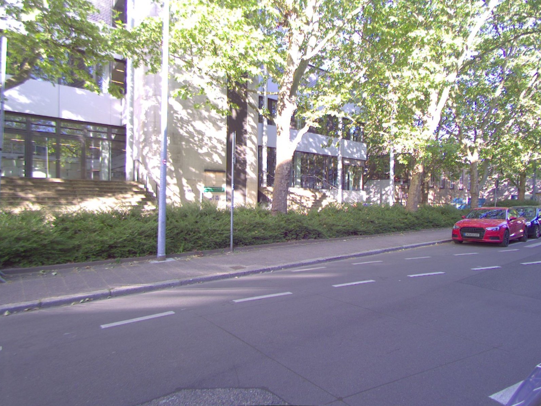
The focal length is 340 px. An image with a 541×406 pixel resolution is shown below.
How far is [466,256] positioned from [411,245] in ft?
8.13

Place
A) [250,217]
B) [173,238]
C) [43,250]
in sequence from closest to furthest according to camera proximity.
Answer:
[43,250] < [173,238] < [250,217]

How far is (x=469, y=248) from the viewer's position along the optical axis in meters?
11.0

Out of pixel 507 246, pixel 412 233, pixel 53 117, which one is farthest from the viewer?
pixel 53 117

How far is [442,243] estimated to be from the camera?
41.4ft

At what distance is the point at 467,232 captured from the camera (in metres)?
12.2

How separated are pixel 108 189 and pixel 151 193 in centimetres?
211

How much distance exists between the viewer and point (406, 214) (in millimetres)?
16146

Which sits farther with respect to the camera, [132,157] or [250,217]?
[132,157]

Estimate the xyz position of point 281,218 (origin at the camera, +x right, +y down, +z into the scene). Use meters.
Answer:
(0.37, 0.48, 11.12)

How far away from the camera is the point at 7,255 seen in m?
6.47

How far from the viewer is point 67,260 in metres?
7.18

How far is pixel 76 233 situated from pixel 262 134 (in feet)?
49.5

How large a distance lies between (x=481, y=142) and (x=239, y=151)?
1789 centimetres

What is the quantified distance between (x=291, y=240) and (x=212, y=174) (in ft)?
28.1

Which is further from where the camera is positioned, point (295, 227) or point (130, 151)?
point (130, 151)

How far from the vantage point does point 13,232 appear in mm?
6774

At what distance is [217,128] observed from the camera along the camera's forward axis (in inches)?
716

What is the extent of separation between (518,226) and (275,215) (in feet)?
31.1

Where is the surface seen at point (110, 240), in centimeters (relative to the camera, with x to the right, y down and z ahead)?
(-361, 81, 768)

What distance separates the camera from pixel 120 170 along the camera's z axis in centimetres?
2177

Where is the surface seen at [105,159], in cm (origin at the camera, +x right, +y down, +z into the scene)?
(-979, -248, 2017)

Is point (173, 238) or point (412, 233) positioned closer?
point (173, 238)
